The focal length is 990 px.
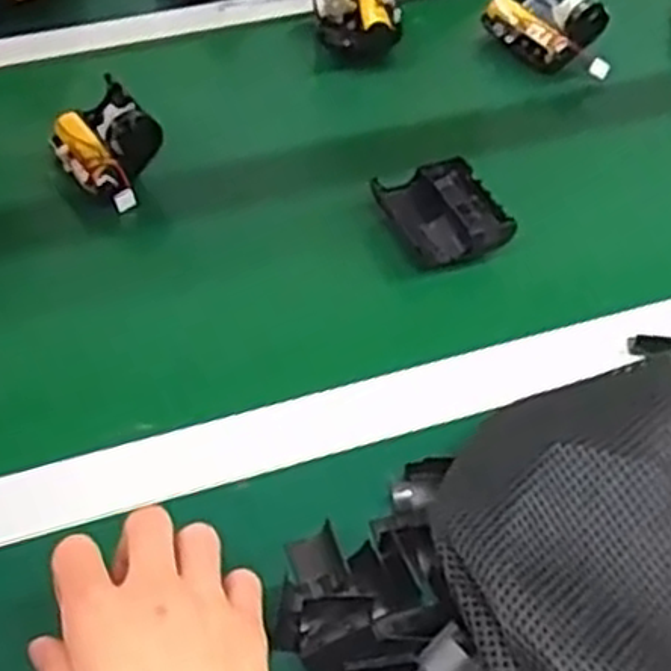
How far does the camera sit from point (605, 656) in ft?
1.271

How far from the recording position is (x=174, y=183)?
675 mm

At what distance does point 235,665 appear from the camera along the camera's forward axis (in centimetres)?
36.8

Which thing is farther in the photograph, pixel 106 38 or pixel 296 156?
pixel 106 38

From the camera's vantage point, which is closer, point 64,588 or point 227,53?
point 64,588

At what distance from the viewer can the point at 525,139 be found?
739 mm

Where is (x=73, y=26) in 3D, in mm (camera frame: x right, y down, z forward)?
(-217, -255, 798)

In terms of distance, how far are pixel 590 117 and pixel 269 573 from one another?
0.461m

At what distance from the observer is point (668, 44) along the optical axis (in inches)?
33.25

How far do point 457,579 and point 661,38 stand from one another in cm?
59.6

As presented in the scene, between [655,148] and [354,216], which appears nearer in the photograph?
[354,216]

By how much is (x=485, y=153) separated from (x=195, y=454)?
341 millimetres

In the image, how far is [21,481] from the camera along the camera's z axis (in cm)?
49.1

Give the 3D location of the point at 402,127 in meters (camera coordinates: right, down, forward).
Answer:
(0.048, -0.151, 0.720)

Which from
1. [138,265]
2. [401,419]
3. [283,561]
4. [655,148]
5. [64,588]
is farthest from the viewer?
[655,148]

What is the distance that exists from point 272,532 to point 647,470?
0.174 m

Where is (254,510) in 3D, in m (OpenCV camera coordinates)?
(-0.041, 0.086, 0.486)

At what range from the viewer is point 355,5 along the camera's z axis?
79.9 cm

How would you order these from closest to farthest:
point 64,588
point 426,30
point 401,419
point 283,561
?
point 64,588
point 283,561
point 401,419
point 426,30

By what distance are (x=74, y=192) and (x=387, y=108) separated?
24.1 cm

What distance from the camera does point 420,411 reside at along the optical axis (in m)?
0.532

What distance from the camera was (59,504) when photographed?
0.482 meters

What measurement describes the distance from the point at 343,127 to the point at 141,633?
45.2 centimetres
